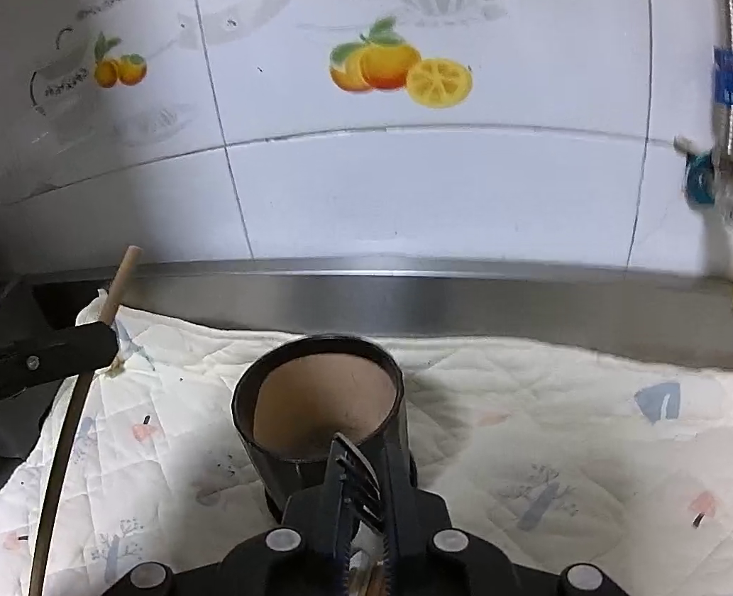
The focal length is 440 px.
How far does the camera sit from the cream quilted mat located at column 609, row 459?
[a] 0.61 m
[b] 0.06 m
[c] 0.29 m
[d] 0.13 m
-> c
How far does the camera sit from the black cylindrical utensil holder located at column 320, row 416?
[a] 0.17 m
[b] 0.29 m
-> b
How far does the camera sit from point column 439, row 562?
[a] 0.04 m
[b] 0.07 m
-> b
